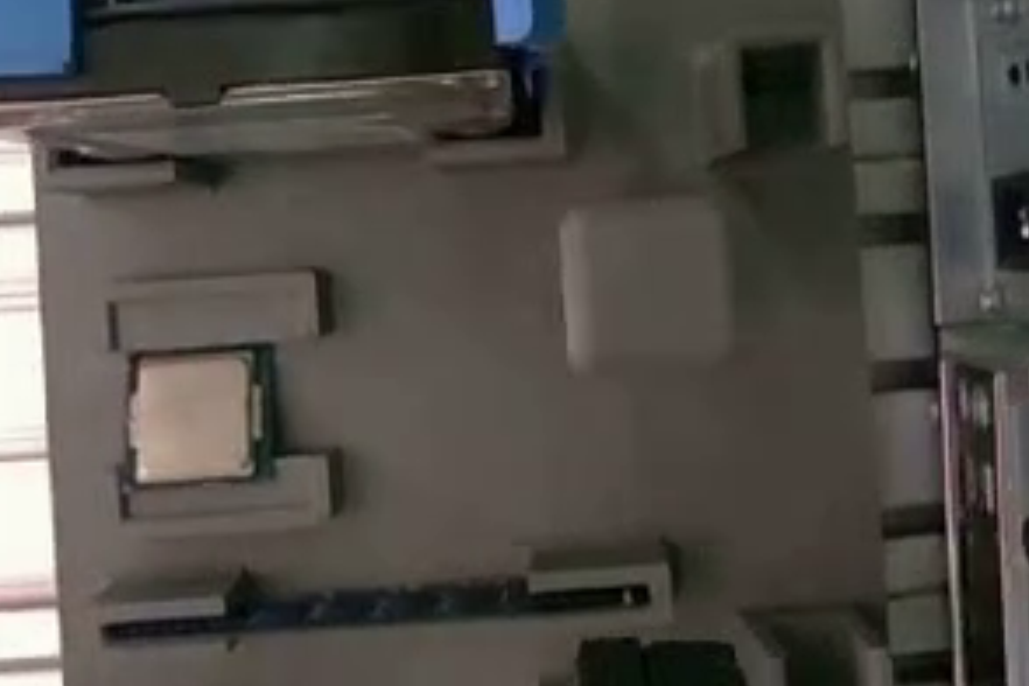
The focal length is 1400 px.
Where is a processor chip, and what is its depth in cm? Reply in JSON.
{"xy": [194, 411], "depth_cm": 35.5}
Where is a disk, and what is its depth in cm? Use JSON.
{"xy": [201, 33], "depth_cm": 22.1}
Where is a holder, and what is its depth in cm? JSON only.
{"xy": [467, 467], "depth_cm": 36.5}
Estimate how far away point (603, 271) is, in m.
0.367
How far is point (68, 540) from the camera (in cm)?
36.1
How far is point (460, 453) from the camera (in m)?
0.365
